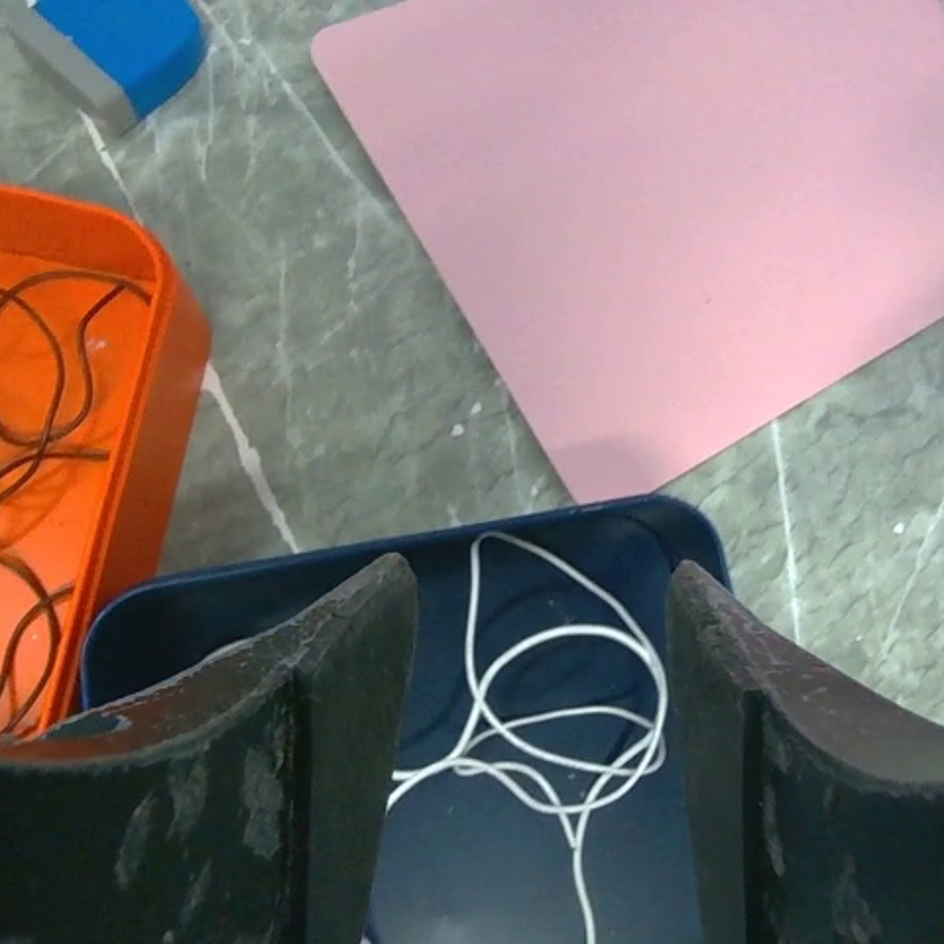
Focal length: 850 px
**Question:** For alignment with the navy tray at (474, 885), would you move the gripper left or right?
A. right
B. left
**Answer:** B

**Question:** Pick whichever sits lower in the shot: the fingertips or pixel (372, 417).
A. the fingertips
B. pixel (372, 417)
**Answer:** A

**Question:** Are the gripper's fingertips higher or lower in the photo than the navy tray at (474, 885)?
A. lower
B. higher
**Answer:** B

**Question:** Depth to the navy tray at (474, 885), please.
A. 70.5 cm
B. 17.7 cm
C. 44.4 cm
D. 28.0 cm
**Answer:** D

